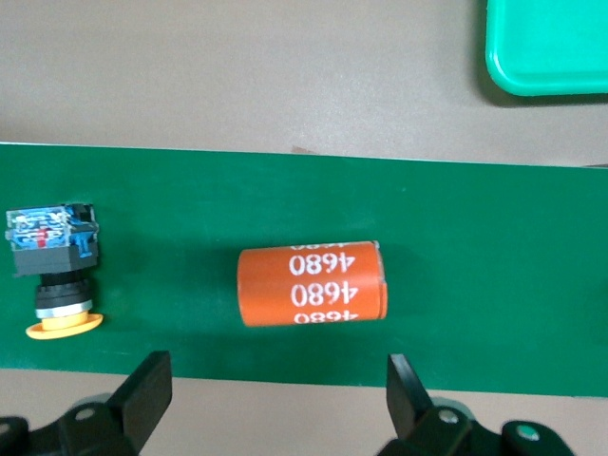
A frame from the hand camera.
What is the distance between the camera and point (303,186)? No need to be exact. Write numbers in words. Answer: two hundred twenty-seven millimetres
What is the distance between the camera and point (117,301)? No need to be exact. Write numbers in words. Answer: two hundred thirty-six millimetres
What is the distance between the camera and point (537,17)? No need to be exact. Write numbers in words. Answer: two hundred seventy-eight millimetres
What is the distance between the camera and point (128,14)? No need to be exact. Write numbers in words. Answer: two hundred eighty-six millimetres
